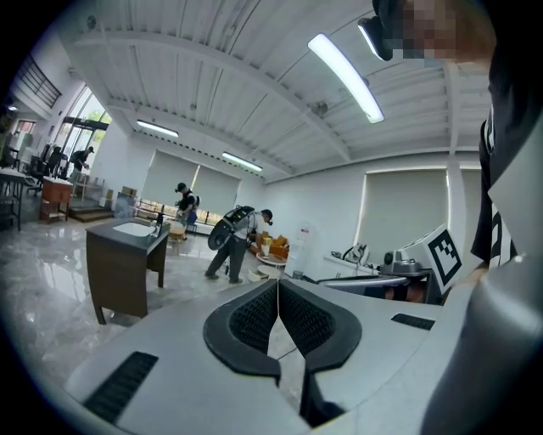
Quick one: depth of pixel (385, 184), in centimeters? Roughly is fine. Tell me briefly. Pixel (385, 184) has a depth from the camera of 201 cm.
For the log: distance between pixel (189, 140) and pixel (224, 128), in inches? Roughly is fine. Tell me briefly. In the real scene, pixel (189, 140) and pixel (224, 128) are separated by 70 in, point to point.
